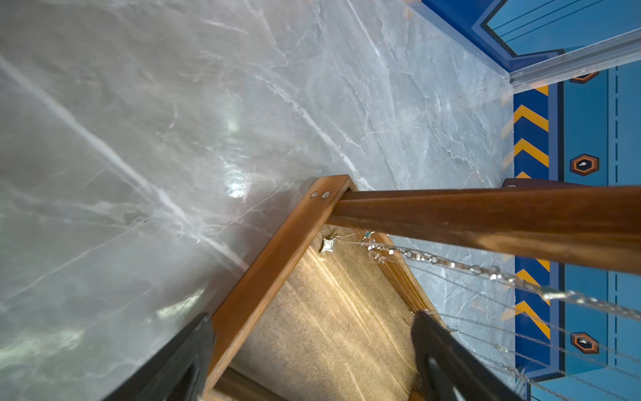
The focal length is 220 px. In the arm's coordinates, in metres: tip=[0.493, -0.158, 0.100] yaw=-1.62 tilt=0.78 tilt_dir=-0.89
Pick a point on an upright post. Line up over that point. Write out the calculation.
Upright post: pixel (486, 215)
Spot straight below the gripper: (266, 289)
Offset right in the picture ~ 0.046 m
Offset up in the picture ~ 0.043 m
Picture right, in the arm's axes = (cos(yaw), sin(yaw)) = (cos(-1.62), sin(-1.62)) = (-0.049, -0.999)
Picture up, in the arm's axes = (-sin(yaw), cos(yaw)) = (0.999, -0.049)
Move = offset right * picture right + offset up * picture up = 0.046 * (-0.049, -0.999) + 0.043 * (0.999, -0.049) = (0.041, -0.048) m
New position = tip + move = (0.493, -0.158) + (0.041, -0.048) = (0.534, -0.206) m
Length of the move = sqrt(0.041**2 + (-0.048)**2) = 0.063 m
Lined up before moving (within 0.02 m)? 0.063 >= 0.02, so no
